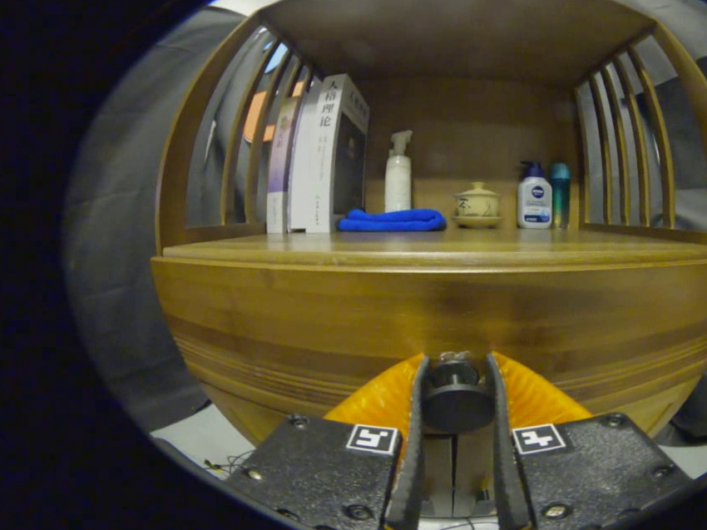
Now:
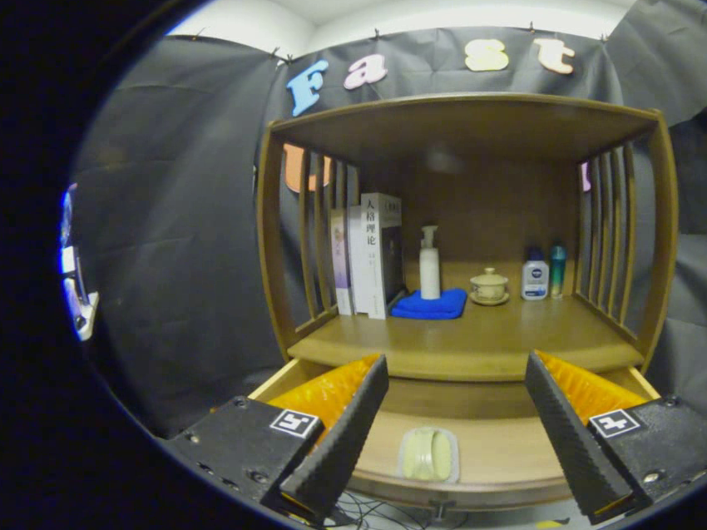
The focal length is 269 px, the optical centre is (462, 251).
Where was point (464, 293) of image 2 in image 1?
[442, 212]
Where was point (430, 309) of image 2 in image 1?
[396, 218]
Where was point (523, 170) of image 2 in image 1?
[514, 88]
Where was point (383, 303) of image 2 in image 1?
[328, 211]
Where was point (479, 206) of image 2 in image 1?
[463, 118]
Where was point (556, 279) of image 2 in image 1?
[558, 205]
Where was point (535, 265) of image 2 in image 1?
[535, 181]
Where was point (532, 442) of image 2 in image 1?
hidden
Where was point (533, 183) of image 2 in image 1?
[526, 101]
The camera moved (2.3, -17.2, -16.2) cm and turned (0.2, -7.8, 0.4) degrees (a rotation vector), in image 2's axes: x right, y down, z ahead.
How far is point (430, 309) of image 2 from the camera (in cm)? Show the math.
Match in image 1: (396, 218)
Lens distortion: too large to triangulate
Depth ≈ 50.7 cm
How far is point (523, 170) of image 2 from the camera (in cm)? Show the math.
Match in image 1: (514, 88)
Lens distortion: too large to triangulate
Depth ≈ 59.7 cm
